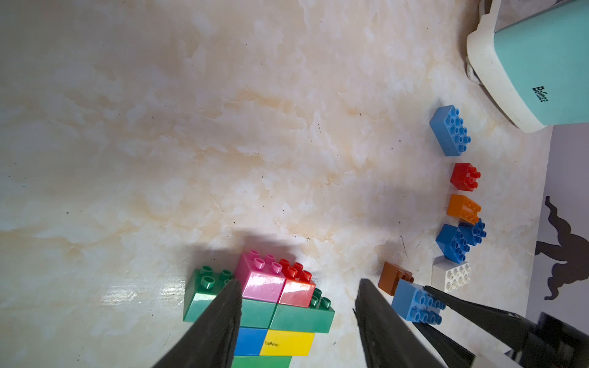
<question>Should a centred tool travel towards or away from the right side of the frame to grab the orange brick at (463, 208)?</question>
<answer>towards</answer>
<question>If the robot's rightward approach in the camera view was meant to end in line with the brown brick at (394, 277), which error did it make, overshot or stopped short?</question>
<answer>stopped short</answer>
